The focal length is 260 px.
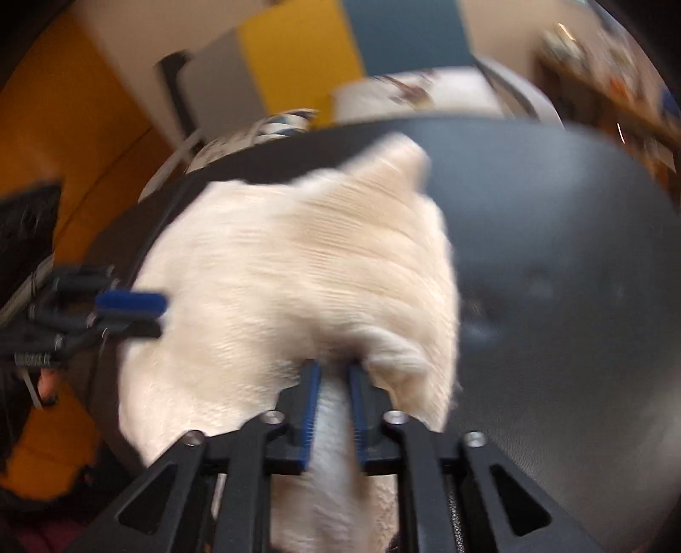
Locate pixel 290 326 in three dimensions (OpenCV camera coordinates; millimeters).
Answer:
(-28, 18, 156)

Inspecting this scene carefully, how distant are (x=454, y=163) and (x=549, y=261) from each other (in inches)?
7.33

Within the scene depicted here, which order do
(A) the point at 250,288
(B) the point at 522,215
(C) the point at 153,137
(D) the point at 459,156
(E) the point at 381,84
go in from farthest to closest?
(C) the point at 153,137 → (E) the point at 381,84 → (D) the point at 459,156 → (B) the point at 522,215 → (A) the point at 250,288

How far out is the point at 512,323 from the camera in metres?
0.181

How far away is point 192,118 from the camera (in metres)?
0.898

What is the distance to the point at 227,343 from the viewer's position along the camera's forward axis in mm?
165

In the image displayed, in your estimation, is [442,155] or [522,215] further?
[442,155]

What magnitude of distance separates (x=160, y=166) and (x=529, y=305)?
6.021ft

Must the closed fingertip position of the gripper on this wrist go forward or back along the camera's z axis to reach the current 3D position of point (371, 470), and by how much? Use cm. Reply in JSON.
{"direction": "back", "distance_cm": 5.9}

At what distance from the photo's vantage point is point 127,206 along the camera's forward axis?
1059mm

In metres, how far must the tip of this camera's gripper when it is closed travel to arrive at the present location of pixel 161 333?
0.133

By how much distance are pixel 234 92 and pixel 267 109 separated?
183mm

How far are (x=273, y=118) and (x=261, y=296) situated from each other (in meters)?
0.991

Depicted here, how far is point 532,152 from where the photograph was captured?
0.862 ft

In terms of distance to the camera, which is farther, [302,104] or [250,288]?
[302,104]

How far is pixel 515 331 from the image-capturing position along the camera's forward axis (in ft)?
0.582

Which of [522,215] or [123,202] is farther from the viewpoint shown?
[123,202]

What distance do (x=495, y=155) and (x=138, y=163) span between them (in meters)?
1.699

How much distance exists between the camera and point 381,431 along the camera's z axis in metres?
0.084

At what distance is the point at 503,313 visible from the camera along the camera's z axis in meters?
0.189

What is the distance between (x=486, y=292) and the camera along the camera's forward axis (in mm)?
203

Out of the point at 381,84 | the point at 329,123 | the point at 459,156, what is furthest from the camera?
the point at 329,123

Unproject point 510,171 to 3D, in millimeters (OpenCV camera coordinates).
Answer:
(228, -163, 259)

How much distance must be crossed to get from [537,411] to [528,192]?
0.800 ft

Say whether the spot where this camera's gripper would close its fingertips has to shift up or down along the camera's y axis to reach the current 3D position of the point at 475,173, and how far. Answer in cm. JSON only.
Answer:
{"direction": "up", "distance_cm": 19.3}

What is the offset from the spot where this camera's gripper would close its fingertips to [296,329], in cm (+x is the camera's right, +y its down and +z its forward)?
(-2.5, -1.6, 2.5)

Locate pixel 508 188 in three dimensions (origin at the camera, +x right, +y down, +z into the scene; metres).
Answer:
(0.208, -0.130, 0.247)
